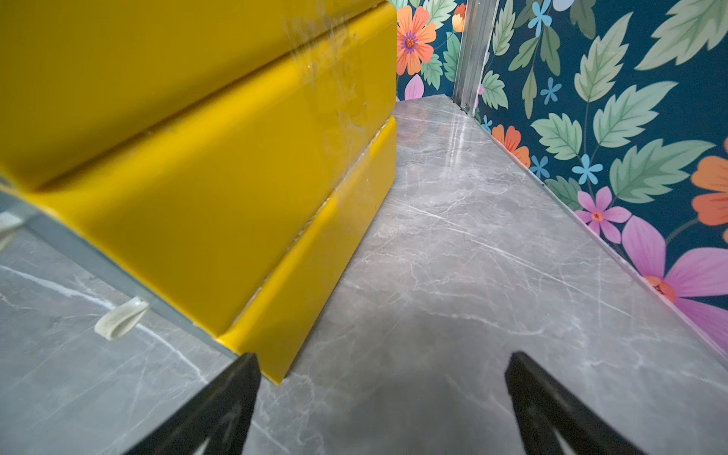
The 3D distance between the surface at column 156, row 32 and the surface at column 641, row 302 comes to 30.7 centimeters.
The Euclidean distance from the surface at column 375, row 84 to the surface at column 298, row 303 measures 14.2 centimeters.
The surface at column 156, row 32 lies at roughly 6.1 centimeters from the camera.
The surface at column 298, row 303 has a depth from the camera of 15.4 centimeters.
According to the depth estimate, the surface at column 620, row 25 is 24.2 centimeters from the camera.
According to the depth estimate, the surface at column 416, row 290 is 20.7 centimeters from the camera.
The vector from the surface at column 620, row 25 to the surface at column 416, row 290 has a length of 30.3 centimeters.
